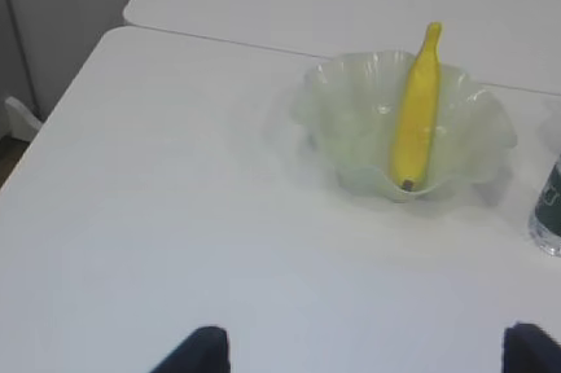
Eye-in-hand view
### From the camera, how far is the yellow banana, in cm? Number only.
63.9

### Width across the yellow banana, please. In cm, please. Number only.
3.6

